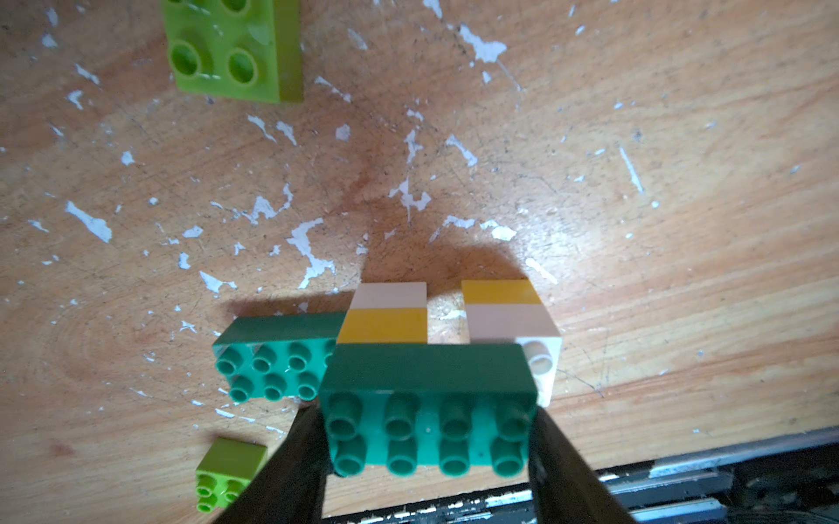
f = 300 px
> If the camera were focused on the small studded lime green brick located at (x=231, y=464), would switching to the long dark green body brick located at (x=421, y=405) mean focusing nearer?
Yes.
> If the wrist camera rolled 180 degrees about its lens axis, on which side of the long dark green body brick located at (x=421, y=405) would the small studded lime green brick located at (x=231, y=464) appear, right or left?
Right.
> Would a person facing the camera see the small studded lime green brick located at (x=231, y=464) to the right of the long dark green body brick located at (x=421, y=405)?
Yes.
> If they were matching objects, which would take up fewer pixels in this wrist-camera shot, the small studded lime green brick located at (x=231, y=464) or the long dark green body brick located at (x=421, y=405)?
The small studded lime green brick.
